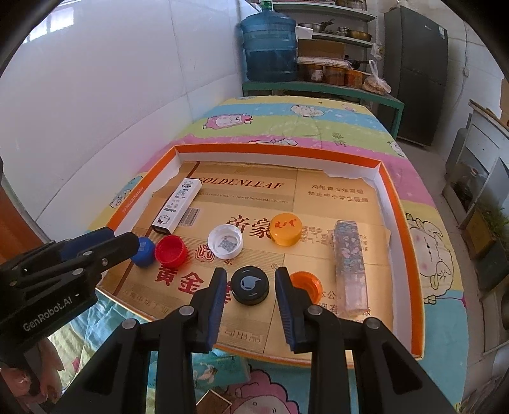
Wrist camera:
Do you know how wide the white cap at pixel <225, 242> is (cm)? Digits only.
3.1
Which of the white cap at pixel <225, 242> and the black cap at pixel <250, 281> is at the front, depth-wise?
black cap
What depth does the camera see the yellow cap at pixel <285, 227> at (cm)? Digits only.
17.2
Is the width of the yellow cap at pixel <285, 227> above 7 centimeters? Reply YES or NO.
NO
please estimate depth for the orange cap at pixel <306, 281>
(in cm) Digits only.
14.3
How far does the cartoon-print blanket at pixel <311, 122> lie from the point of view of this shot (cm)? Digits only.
37.6
